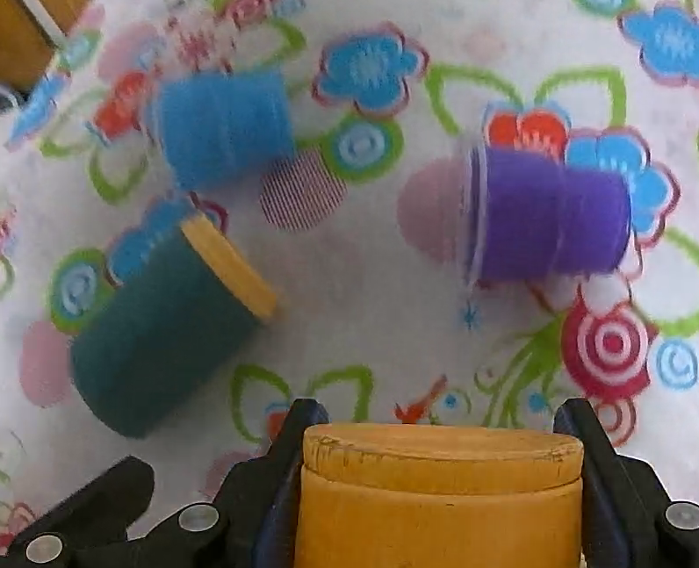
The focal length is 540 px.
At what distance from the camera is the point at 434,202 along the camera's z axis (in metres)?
0.307

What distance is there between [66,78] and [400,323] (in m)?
0.393

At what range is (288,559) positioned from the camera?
0.088m

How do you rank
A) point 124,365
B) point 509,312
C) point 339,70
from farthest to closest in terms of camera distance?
1. point 339,70
2. point 509,312
3. point 124,365

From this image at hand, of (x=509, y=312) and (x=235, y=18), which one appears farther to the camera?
(x=235, y=18)

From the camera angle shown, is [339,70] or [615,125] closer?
[615,125]

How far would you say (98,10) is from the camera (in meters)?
0.466

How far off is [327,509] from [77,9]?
84.1 centimetres

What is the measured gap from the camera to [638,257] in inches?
10.64

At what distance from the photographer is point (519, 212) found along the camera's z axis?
0.736ft

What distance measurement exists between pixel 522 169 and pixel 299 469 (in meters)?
0.178

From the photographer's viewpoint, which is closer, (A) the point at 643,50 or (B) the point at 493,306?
(B) the point at 493,306

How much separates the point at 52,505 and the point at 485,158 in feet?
1.060

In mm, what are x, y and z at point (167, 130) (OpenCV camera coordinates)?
(-105, -84, 284)

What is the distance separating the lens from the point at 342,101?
35.0cm

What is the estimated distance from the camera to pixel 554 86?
32.3 cm

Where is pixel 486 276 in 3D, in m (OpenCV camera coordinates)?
(0.062, -0.004, 0.240)

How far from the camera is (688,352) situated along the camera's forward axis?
0.245 m

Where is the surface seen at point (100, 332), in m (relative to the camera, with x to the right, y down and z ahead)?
(-0.129, 0.025, 0.257)

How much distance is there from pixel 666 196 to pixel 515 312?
12.2 cm

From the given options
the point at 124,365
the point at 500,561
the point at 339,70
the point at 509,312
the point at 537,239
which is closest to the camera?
the point at 500,561

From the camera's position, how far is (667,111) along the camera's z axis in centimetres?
30.0

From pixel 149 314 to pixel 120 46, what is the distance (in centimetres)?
31.1
